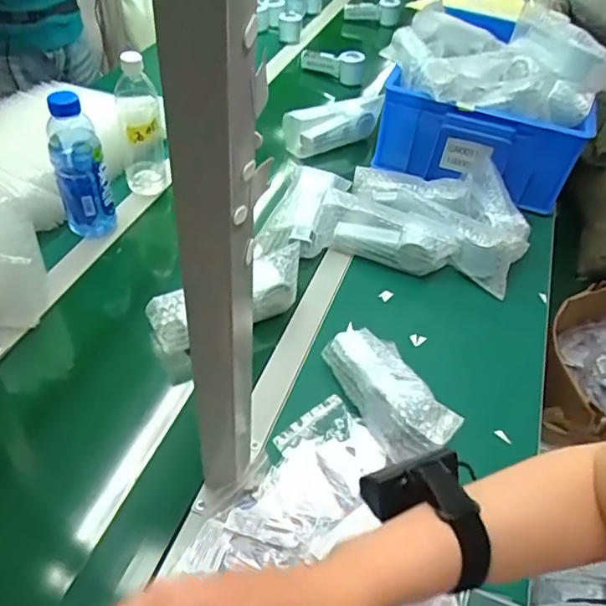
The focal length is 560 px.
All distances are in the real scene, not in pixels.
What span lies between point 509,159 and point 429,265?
25.7 cm

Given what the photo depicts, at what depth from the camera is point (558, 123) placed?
86.4 cm

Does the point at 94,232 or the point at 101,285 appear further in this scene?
the point at 101,285

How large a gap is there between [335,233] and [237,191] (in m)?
0.524

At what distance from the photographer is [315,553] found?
0.511m

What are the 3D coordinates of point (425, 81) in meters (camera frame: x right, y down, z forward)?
(0.193, -0.348, 0.880)

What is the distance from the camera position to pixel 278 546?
51.7cm

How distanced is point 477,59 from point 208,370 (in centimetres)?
79.5

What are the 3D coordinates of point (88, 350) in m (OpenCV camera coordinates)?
(-0.380, 0.084, 0.993)

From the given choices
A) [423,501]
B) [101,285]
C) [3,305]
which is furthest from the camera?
[101,285]

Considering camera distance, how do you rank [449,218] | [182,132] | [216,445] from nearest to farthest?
[182,132], [216,445], [449,218]

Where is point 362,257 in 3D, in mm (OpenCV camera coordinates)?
(90, -69, 851)

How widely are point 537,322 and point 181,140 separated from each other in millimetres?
673

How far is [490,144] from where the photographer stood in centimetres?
92.0

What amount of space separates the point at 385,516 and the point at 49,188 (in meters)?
0.683

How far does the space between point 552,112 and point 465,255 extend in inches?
10.77

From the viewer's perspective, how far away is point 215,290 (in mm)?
385

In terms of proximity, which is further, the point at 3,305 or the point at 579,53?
the point at 579,53

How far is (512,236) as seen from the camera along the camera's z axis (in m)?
0.834

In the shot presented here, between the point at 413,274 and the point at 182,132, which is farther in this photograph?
the point at 413,274

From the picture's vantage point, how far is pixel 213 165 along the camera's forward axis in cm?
31.0

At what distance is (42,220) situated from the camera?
83.7 cm

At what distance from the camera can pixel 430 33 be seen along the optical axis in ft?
3.174
